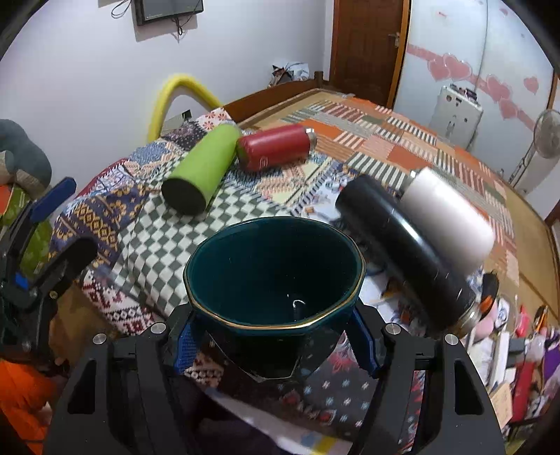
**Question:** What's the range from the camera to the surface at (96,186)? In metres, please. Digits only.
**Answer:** 0.380

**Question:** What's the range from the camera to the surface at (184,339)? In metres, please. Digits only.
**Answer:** 0.074

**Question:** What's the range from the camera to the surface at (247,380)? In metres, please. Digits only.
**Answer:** 0.165

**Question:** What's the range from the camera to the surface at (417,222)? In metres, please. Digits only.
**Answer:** 0.192

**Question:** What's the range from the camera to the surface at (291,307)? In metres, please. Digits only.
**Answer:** 0.135

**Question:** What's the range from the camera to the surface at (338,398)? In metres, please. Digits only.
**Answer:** 0.144

